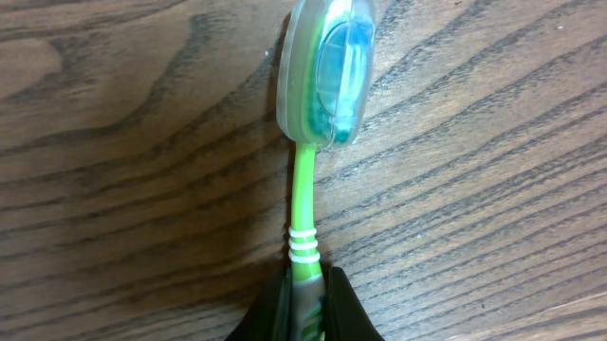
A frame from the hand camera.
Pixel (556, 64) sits 3.8 in from the camera.
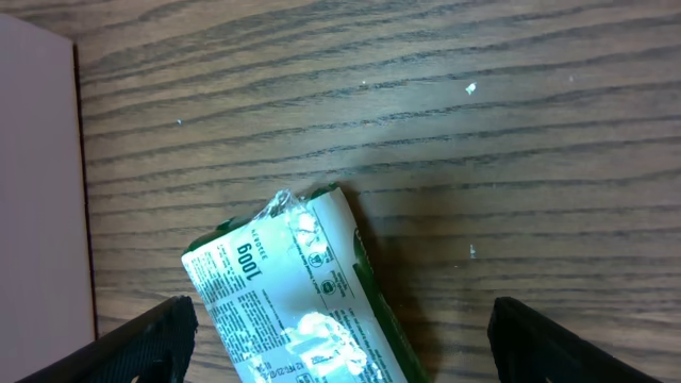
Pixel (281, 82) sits 5.2 in from the camera.
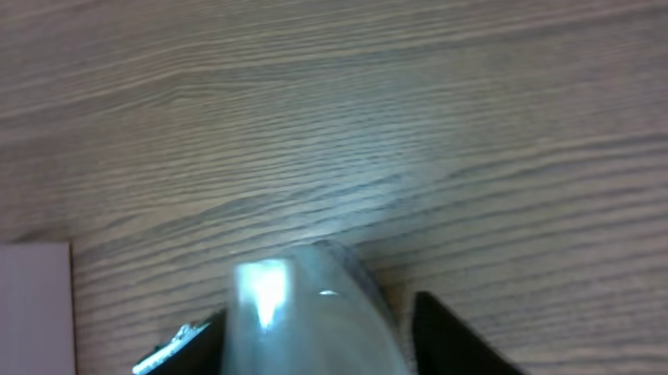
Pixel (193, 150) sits 9.6 in from the camera.
